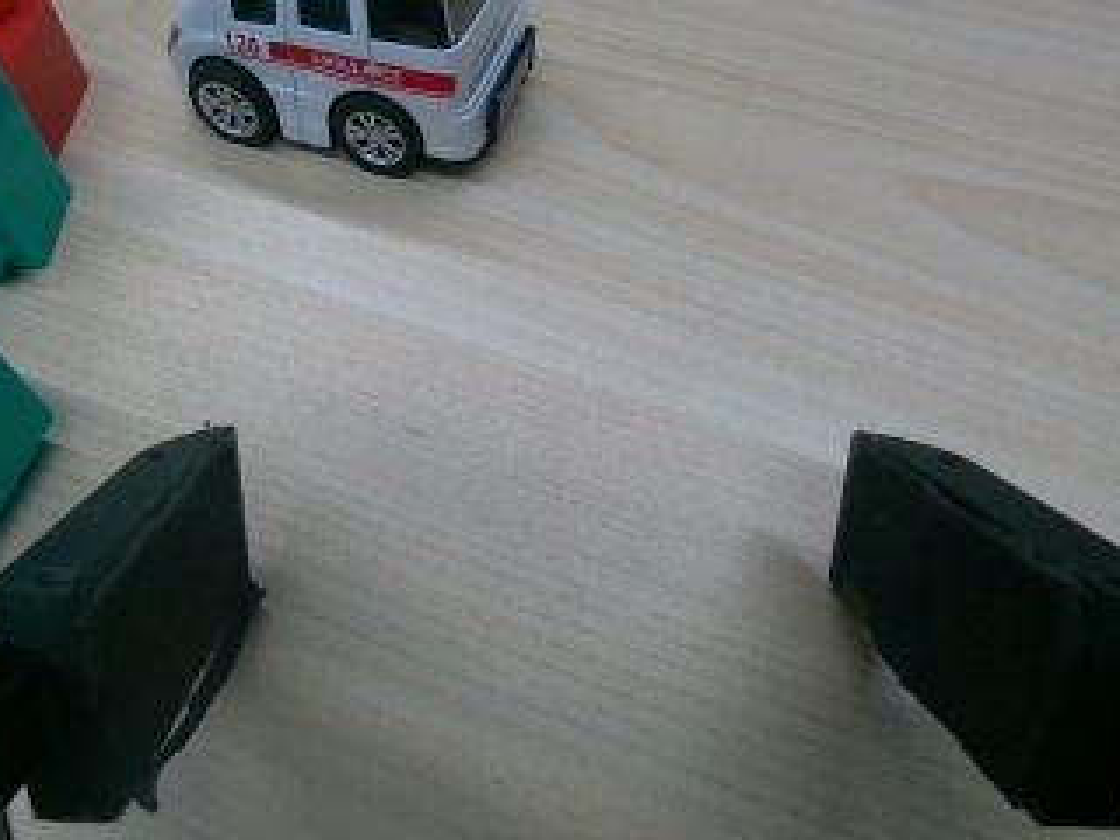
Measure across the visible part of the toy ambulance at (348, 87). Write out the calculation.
Physical size ~ 6.1 cm
Edge pixels: (183, 87), (519, 87)
Size in the image = 519 - 183 = 336 px
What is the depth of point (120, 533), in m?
0.06
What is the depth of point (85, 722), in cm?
5.8
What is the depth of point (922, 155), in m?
0.14
